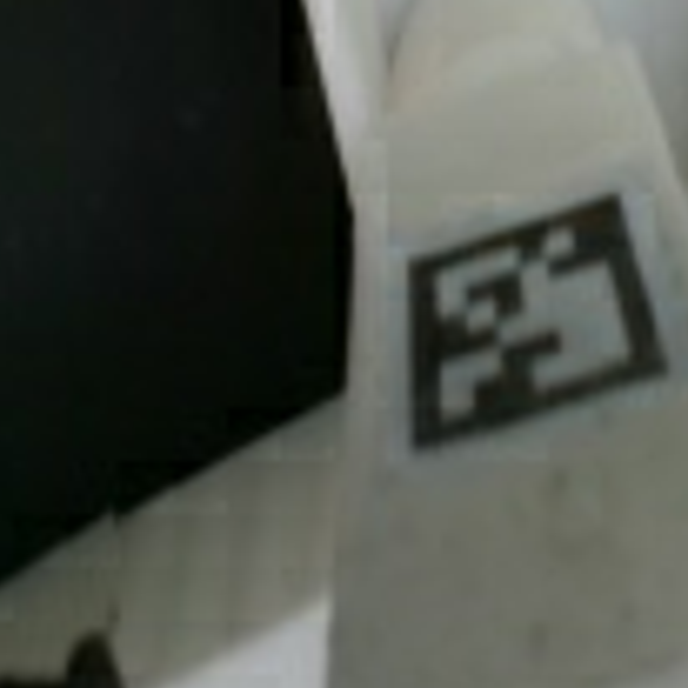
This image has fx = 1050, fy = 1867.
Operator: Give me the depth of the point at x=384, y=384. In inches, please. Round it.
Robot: 3 in
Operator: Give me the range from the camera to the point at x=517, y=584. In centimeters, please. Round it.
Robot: 7 cm
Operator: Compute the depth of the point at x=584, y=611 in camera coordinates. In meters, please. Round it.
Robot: 0.07 m
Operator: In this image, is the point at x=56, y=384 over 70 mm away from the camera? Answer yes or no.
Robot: yes
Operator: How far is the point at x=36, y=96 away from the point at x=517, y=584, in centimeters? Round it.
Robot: 10 cm
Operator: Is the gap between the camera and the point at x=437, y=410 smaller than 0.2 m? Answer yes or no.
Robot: yes
